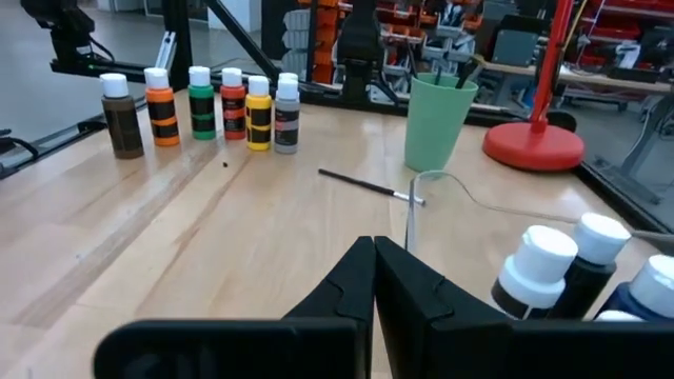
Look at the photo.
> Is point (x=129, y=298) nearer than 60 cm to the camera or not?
yes
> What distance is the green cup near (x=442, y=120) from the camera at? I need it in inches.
17.3 in or so.
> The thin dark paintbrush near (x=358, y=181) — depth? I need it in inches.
Estimated at 17.3 in.
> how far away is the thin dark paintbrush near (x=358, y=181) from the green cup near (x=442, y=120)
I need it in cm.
Around 13.4 cm.
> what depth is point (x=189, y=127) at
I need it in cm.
Point (x=189, y=127) sits about 54.2 cm away.
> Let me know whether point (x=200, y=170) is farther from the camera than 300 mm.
yes
